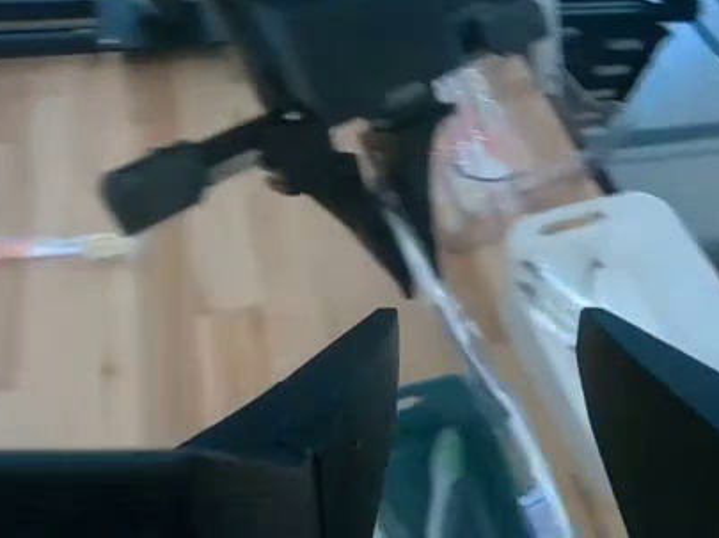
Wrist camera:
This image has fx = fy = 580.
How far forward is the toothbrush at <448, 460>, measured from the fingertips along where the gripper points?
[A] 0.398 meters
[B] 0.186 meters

[B]

